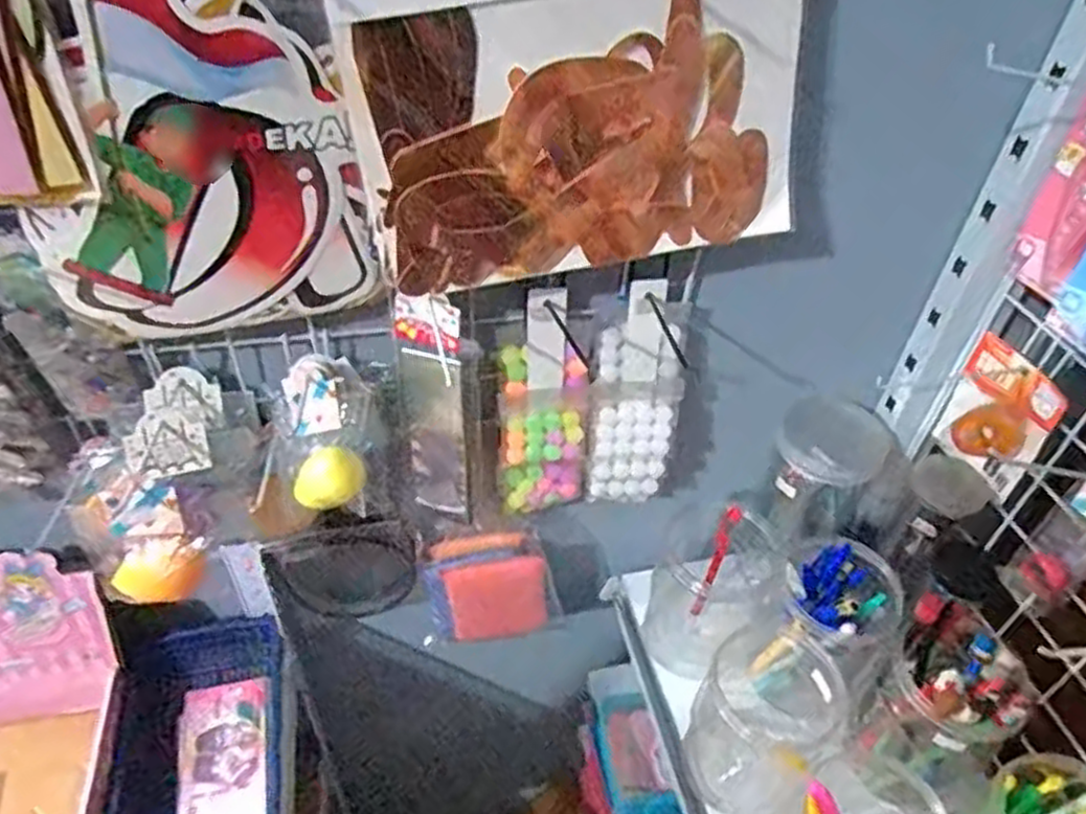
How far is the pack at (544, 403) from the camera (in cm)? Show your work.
Opposite edges: (543, 290), (543, 510)
True size parallel to the image plane ≈ 17.0 cm
Size in pixels = 510 - 290 = 220 px
Focal length ≈ 800 px
Distance from the camera = focal length * true size / size in pixels = 800 * 17.0 / 220 = 61.8 cm
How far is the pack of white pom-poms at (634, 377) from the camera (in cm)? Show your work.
Opposite edges: (646, 278), (628, 502)
True size parallel to the image plane ≈ 17.7 cm
Size in pixels = sqrt((646 - 628)^2 + (502 - 278)^2) = 225 px
Distance from the camera = focal length * true size / size in pixels = 800 * 17.7 / 225 = 62.9 cm
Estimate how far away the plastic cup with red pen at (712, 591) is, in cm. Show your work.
Opposite edges: (756, 514), (657, 664)
True size parallel to the image plane ≈ 16.1 cm
Size in pixels = sqrt((756 - 657)^2 + (664 - 514)^2) = 180 px
Distance from the camera = focal length * true size / size in pixels = 800 * 16.1 / 180 = 71.6 cm
